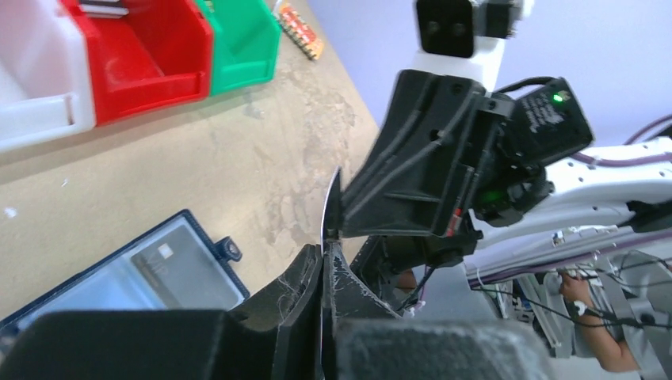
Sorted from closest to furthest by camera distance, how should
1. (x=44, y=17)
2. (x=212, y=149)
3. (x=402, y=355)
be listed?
(x=402, y=355)
(x=44, y=17)
(x=212, y=149)

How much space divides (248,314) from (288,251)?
33.0cm

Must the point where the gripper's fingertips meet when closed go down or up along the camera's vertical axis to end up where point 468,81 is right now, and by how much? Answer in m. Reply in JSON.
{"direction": "up", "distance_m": 0.093}

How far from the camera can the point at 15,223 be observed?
0.710 feet

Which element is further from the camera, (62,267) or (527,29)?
(527,29)

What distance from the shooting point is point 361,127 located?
68.4cm

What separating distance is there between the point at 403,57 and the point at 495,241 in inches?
16.44

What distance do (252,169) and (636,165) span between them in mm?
422

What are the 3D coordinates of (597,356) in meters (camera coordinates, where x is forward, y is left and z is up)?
(1.175, -0.896, -0.570)

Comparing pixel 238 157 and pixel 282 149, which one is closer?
pixel 238 157

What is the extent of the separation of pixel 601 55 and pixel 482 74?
0.50 meters

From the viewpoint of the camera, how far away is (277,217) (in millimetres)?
405

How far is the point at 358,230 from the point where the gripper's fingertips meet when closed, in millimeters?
43

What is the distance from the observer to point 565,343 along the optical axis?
1246 millimetres

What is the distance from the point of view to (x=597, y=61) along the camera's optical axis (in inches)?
22.20

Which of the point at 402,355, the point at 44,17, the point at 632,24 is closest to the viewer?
the point at 402,355

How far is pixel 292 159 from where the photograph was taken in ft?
1.54

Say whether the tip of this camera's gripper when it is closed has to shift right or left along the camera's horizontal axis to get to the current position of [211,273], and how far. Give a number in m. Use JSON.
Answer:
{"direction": "left", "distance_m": 0.107}

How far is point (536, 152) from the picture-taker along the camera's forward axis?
267 mm

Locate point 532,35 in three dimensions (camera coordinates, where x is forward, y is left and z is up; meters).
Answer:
(0.584, -0.331, 0.274)

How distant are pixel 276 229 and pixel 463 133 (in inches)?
9.85

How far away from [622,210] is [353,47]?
0.55 metres

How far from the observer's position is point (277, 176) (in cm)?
43.2

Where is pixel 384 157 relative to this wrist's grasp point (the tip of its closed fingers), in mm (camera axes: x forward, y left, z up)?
(54, -33, 46)

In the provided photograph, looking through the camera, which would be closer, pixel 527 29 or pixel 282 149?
pixel 282 149

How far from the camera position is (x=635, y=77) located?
0.55 meters

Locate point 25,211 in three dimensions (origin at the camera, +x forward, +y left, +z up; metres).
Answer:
(0.222, 0.208, -0.012)
